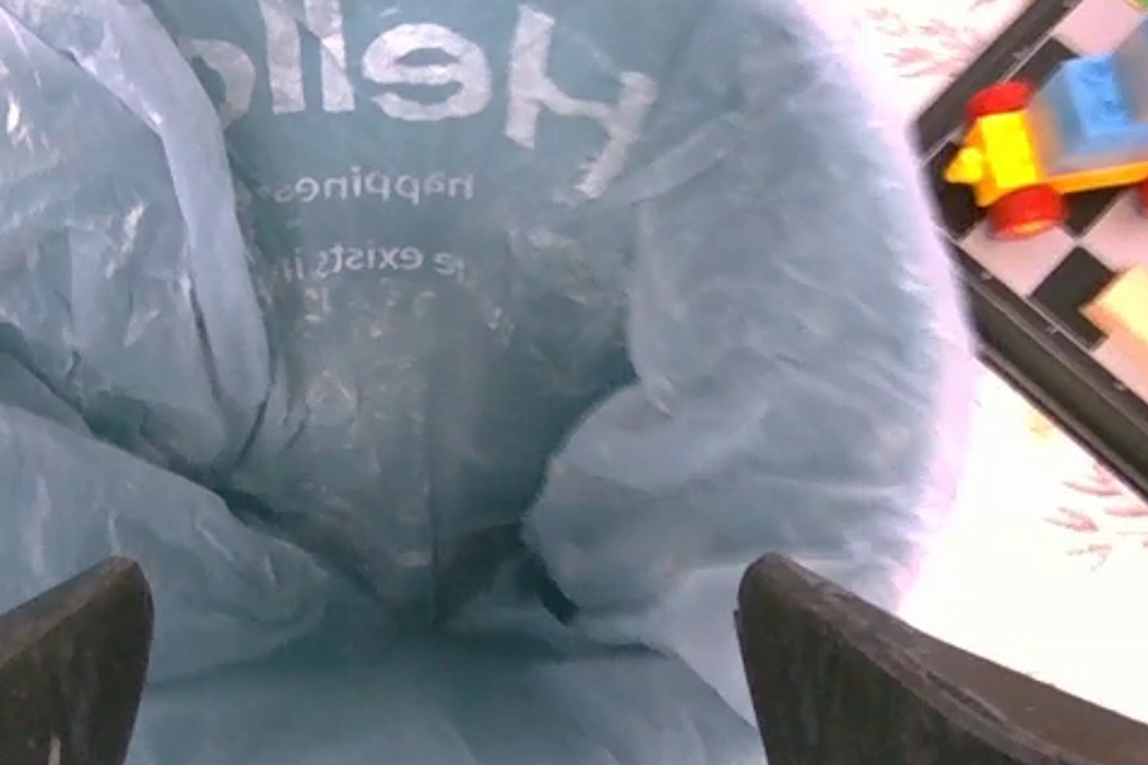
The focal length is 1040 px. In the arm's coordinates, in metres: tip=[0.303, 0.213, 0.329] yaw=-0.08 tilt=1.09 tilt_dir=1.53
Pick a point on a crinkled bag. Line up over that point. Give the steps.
Crinkled bag: pixel (342, 263)
Going straight down, the gripper lands at: (493, 635)
Error right in the picture ≈ -0.053 m
Error up in the picture ≈ 0.132 m
Picture right, in the arm's axes = (cos(yaw), sin(yaw)) = (cos(-0.08), sin(-0.08)) = (0.997, -0.080)
Picture up, in the arm's axes = (-sin(yaw), cos(yaw)) = (0.080, 0.997)
Move = error right * picture right + error up * picture up = -0.053 * (0.997, -0.080) + 0.132 * (0.080, 0.997) = (-0.042, 0.136) m
New position = tip + move = (0.303, 0.213) + (-0.042, 0.136) = (0.261, 0.349) m
Distance to move = sqrt((-0.042)^2 + 0.136^2) = 0.142 m
Lined up to begin with (within 0.02 m)? 0.142 >= 0.02, so no
